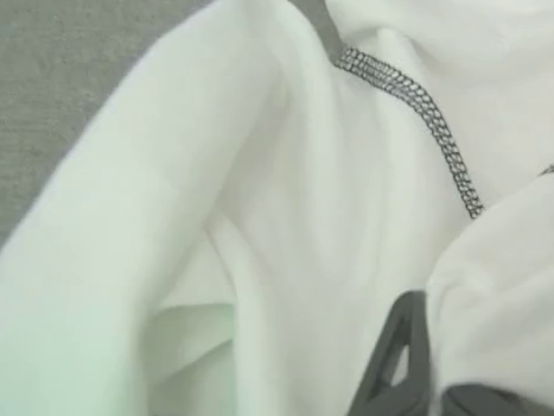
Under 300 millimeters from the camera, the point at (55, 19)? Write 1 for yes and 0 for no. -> 1
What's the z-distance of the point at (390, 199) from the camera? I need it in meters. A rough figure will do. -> 0.15 meters
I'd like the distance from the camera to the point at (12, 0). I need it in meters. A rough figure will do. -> 0.24 meters
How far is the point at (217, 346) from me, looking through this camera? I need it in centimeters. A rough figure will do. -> 14 centimeters
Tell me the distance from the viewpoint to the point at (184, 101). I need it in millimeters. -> 144 millimeters
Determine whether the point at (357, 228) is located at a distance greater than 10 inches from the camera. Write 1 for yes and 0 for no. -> 0
